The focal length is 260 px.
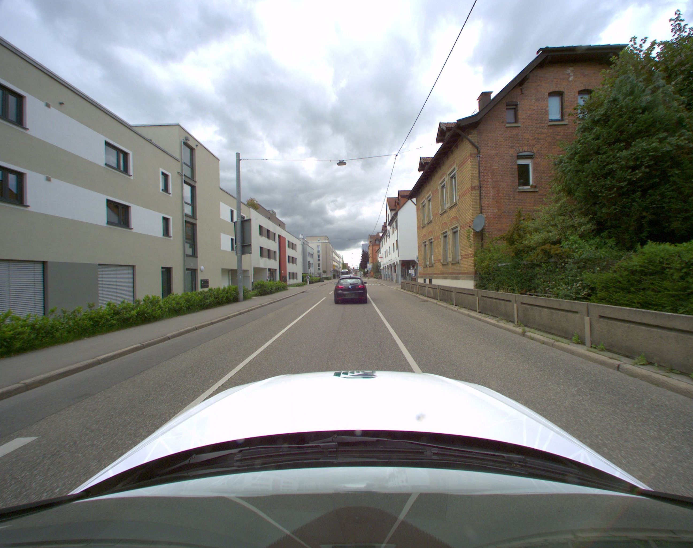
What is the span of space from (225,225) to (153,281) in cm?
1033

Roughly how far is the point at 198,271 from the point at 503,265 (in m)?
20.3

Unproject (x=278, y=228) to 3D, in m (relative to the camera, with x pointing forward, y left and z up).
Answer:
(41.72, 11.72, 7.02)

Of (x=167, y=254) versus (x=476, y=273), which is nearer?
(x=476, y=273)

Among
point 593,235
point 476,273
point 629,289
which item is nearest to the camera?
point 629,289

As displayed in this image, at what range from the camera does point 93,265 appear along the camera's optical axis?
470 inches

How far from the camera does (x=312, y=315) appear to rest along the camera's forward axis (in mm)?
9763

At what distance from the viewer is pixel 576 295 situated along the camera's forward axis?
6.76 m

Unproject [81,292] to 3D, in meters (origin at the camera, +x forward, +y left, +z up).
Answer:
(11.41, 11.86, -0.89)

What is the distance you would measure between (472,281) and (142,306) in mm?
13801

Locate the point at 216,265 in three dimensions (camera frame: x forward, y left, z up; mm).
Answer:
(22773, 11809, 573)

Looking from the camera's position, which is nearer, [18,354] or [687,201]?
[18,354]

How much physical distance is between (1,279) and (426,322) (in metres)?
14.5

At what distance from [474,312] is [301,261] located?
52.6 m

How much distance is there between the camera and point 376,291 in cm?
2208

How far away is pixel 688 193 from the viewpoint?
19.6 ft

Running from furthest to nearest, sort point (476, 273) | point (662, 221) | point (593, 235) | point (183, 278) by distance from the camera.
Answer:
point (183, 278) → point (476, 273) → point (593, 235) → point (662, 221)

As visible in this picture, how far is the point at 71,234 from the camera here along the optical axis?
1105 cm

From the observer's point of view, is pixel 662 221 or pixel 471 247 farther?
pixel 471 247

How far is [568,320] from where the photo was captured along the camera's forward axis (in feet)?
17.2

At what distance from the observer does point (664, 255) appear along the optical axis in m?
5.05

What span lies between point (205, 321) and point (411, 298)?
37.1 feet

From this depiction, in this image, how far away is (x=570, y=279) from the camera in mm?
7068
